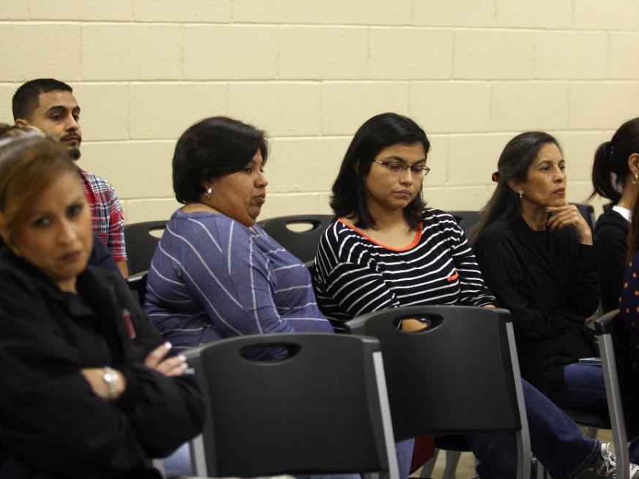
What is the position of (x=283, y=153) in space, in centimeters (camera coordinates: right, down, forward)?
(-15, -34, 749)

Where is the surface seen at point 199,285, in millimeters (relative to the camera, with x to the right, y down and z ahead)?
(-275, 105, 4286)

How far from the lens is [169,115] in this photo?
7066 mm

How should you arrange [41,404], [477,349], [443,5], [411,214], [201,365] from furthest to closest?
[443,5]
[411,214]
[477,349]
[201,365]
[41,404]

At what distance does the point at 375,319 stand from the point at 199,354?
2.46ft

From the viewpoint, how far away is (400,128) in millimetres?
5313

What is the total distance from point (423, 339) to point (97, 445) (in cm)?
170

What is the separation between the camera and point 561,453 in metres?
4.95

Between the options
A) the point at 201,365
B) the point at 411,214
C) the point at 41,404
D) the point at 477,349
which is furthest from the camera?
the point at 411,214

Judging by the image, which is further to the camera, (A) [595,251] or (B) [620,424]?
(A) [595,251]

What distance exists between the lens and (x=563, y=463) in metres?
4.97

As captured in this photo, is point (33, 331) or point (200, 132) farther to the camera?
point (200, 132)

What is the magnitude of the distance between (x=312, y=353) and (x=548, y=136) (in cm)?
231

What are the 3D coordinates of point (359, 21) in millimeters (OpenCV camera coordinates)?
(163, -888, 7603)

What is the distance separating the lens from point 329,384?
12.7 ft

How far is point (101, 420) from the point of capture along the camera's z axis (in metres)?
2.83

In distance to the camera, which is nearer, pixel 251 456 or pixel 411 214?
pixel 251 456

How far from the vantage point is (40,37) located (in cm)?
664

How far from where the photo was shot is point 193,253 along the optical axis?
4331 mm

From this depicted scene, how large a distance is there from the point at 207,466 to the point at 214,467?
0.16 feet

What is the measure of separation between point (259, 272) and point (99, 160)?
266cm

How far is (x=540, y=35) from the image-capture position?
8310mm

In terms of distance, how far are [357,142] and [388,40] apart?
2.39 meters
